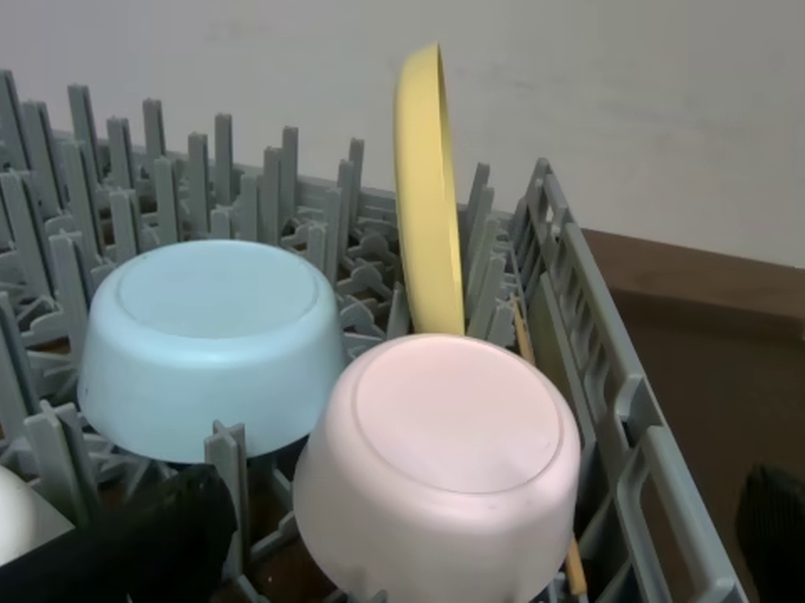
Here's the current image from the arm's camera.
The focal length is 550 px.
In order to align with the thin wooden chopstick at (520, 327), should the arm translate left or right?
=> Confirmed: right.
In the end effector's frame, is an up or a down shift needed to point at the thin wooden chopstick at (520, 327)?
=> Move the gripper down.
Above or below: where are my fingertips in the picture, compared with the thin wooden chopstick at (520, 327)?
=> In the picture, the fingertips are below the thin wooden chopstick at (520, 327).
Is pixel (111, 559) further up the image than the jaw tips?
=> No.
